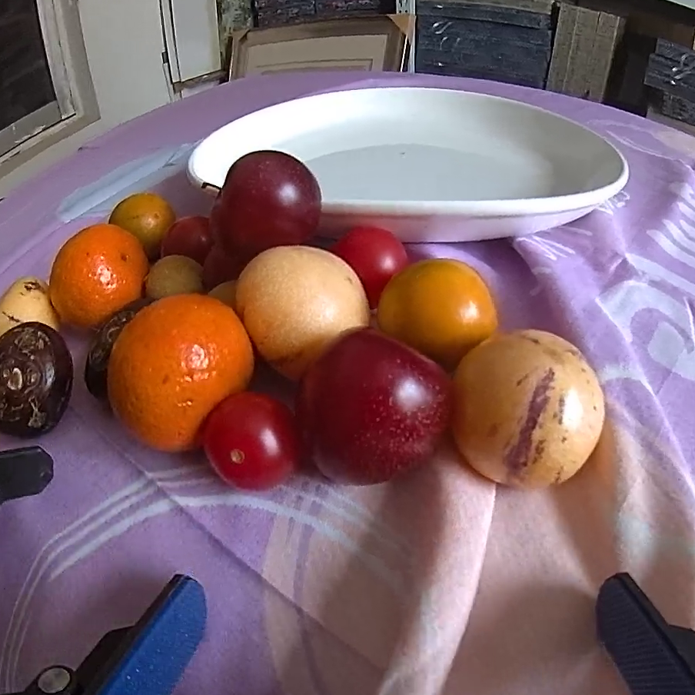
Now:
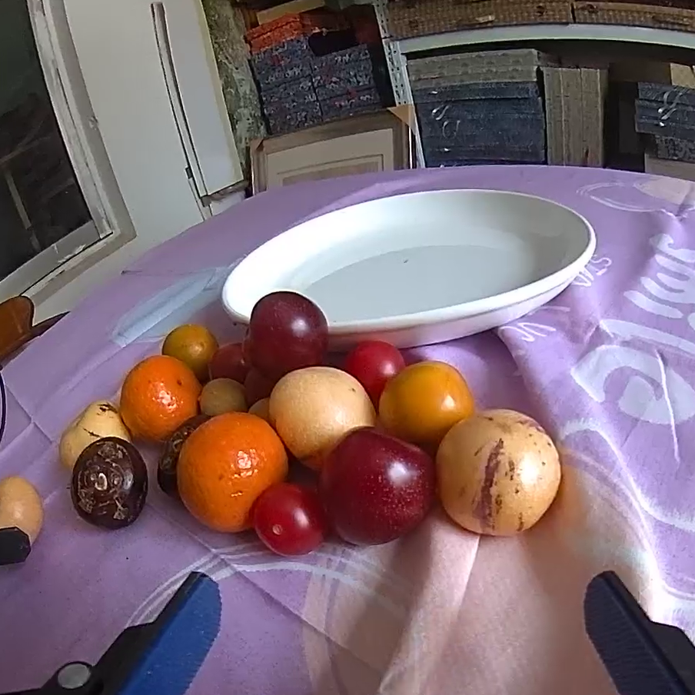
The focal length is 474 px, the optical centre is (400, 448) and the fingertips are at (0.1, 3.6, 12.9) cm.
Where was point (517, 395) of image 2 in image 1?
[539, 319]
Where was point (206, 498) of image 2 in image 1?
[143, 406]
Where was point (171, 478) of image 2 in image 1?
[101, 376]
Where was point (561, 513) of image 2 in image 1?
[595, 470]
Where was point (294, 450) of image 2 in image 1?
[264, 349]
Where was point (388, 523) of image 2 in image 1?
[391, 462]
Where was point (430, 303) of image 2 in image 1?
[442, 194]
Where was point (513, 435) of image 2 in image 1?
[565, 367]
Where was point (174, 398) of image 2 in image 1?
[115, 276]
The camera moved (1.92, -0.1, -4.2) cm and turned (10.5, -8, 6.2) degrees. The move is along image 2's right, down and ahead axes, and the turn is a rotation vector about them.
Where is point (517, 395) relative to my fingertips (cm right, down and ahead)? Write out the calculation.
Match in image 1: (539, 319)
Lens distortion: small
Without the rotation = (539, 319) rotated by (-10.5, 8, -6.2) degrees = (597, 387)
Parallax in x = 597 - 517 = 80 px
Pixels from centre = 597 - 400 = 197 px
Depth = (focal length * move right - pixels from centre * move ahead) / parallax = (474 * 1.92 - 197 * (-4.2)) / 80 = (910.08 - (-827.4)) / 80 = 1737.48 / 80 = 21.7 cm
Right of the camera = (x - centre x) * depth / focal length = (517 - 400) * 21.7 / 474 = 5.4 cm
Down from the camera = (y - centre y) * depth / focal length = (395 - 448) * 21.7 / 474 = -2.4 cm
From the fingertips = (right, down, depth) - fingertips = (5.4, -2.4, 21.7) - (0.1, 3.6, 12.9) = (5.3, -6.0, 8.8) cm
Between the fingers? no
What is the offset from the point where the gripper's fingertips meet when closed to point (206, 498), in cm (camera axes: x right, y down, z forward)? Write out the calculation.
Match in image 1: (143, 406)
Lens distortion: too large to triangulate
Depth by eye ~ 16.2 cm
Right of the camera ~ -7.1 cm
Down from the camera ~ 1.8 cm
From the fingertips = (right, down, depth) - fingertips = (-7.1, 1.8, 16.2) - (0.1, 3.6, 12.9) = (-7.2, -1.8, 3.3) cm
Between the fingers? no
